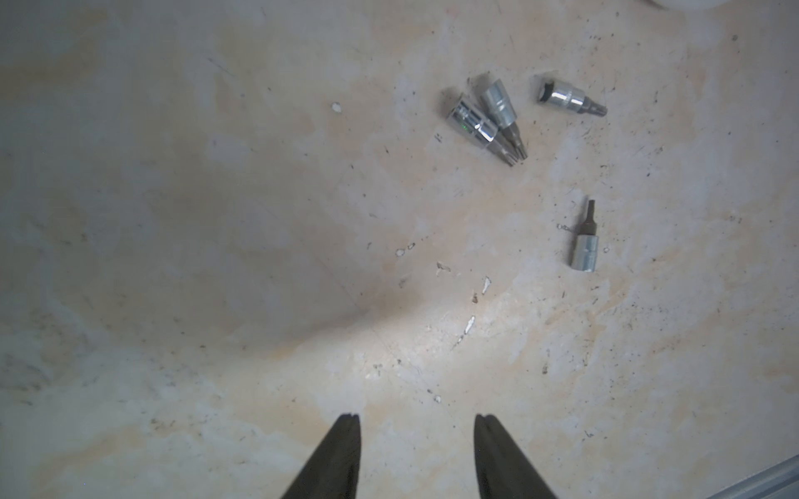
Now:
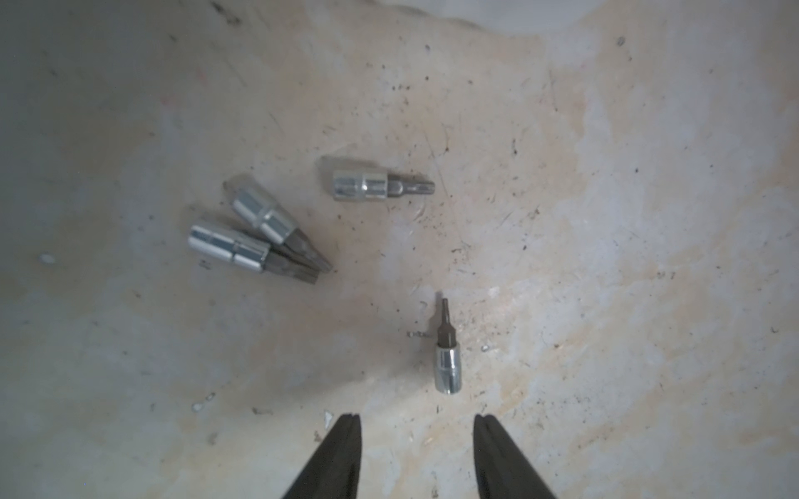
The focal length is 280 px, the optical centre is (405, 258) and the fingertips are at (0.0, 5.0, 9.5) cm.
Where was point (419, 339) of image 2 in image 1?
[564, 232]
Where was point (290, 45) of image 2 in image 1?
out of view
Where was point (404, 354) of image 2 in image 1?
[551, 242]
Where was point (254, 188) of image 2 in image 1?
[500, 82]
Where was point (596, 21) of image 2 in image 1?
[723, 20]
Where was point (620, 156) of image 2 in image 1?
[720, 120]
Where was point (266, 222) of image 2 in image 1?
[501, 110]
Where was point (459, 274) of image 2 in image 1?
[601, 185]
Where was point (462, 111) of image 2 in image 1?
[629, 63]
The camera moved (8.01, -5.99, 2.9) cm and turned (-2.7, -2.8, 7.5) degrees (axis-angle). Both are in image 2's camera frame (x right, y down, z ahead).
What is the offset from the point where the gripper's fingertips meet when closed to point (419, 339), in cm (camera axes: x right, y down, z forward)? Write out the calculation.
Same point in image 1: (564, 232)
Lens distortion: small
Without the rotation = (564, 232) rotated by (2.7, 2.8, -7.5) degrees = (578, 195)
Disparity in x = 578 - 419 = 159 px
Pixels from centre = 578 - 405 = 173 px
Depth = (focal length · move right - pixels from centre · move ahead) / disparity = (280 · 8.01 - 173 · 2.9) / 159 = (2242.8 - 501.7) / 159 = 1741.1 / 159 = 11.0 cm
Right of the camera ≈ 0.6 cm
Down from the camera ≈ 3.0 cm
From the fingertips = (right, down, depth) - fingertips = (0.6, 3.0, 11.0) - (0.0, 5.0, 9.5) = (0.6, -2.0, 1.5) cm
Between the fingers? no
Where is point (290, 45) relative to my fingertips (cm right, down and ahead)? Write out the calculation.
Same point in image 1: out of view, so can't triangulate
Depth ≈ 8.2 cm
Right of the camera ≈ -3.4 cm
Down from the camera ≈ -5.9 cm
From the fingertips = (right, down, depth) - fingertips = (-3.4, -5.9, 8.2) - (0.0, 5.0, 9.5) = (-3.4, -10.9, -1.3) cm
Between the fingers? no
